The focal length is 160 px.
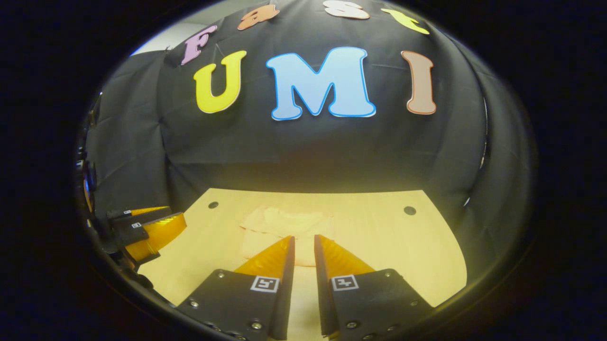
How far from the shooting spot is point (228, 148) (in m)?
0.688

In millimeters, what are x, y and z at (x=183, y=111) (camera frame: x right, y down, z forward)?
(-720, -425, 612)

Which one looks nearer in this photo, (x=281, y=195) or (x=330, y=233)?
(x=330, y=233)

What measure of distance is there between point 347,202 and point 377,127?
1.280ft

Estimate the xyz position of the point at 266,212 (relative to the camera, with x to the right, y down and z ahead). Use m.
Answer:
(-0.160, 0.184, 0.617)

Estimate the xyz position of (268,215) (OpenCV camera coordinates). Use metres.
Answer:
(-0.149, 0.194, 0.602)

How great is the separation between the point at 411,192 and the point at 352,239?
43.8 cm

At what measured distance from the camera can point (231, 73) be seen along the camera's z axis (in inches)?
19.93

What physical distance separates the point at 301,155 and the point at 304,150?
0.099 ft

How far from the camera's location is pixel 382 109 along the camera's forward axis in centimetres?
51.0

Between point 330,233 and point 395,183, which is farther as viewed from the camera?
point 395,183

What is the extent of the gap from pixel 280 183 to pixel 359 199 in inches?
15.32

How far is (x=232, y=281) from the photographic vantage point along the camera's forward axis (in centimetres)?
6.1

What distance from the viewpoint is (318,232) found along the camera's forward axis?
1.595 ft

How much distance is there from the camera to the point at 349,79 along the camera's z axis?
46.9 centimetres

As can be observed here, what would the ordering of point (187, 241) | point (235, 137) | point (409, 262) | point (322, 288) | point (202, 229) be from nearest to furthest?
point (322, 288)
point (409, 262)
point (187, 241)
point (202, 229)
point (235, 137)

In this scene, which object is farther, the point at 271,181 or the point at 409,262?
the point at 271,181

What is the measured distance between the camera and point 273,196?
0.735 meters

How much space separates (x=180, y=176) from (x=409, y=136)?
139.7cm

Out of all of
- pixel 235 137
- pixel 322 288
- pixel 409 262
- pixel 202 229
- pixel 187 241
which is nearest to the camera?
pixel 322 288

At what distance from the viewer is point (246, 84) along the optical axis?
53.7 centimetres

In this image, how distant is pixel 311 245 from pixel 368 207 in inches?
11.82

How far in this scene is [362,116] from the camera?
1.775 ft
